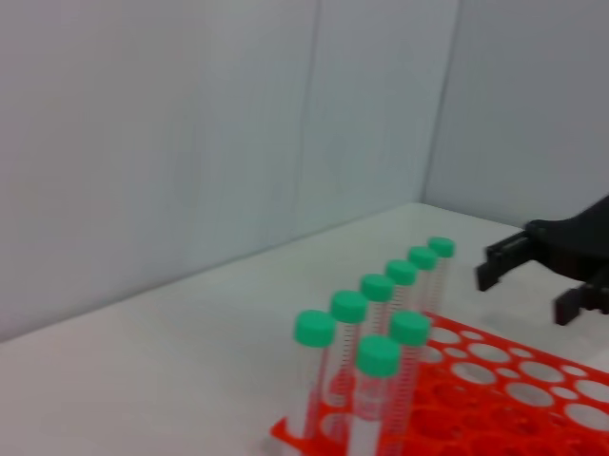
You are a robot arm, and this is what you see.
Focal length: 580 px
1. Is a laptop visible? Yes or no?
No
